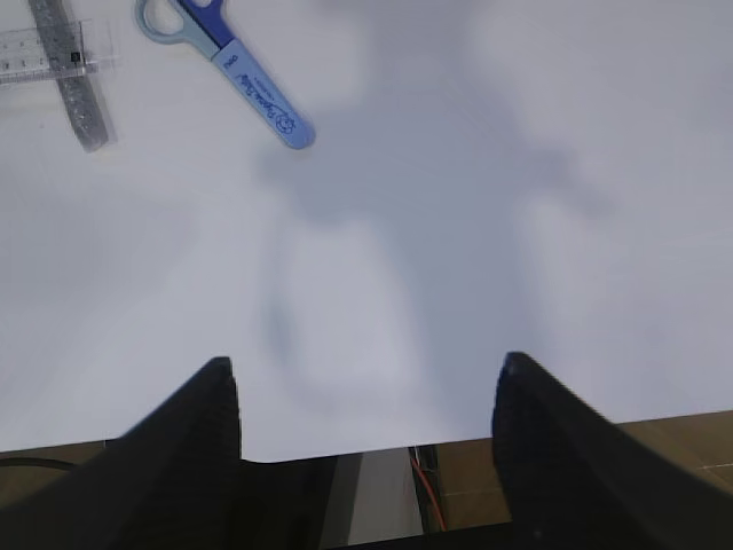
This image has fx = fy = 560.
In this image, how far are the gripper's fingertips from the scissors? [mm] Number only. 257
